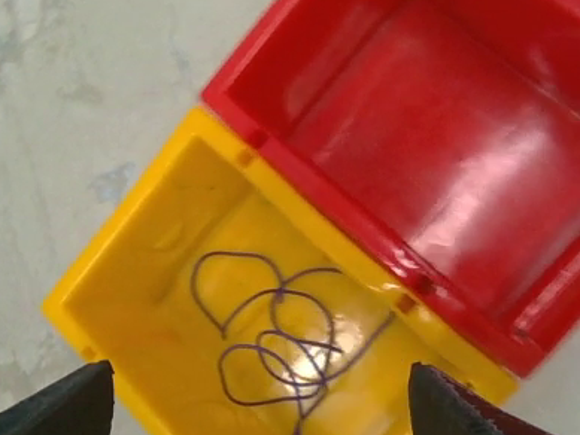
**Question:** Would the centre of the photo get closer to the yellow bin at (105, 292) if the yellow bin at (105, 292) were nudged slightly rightward?
(A) no (B) yes
**Answer:** B

**Question:** Poking the yellow bin at (105, 292) so it moves toward the image's vertical centre line: right or left side?
(A) left (B) right
**Answer:** A

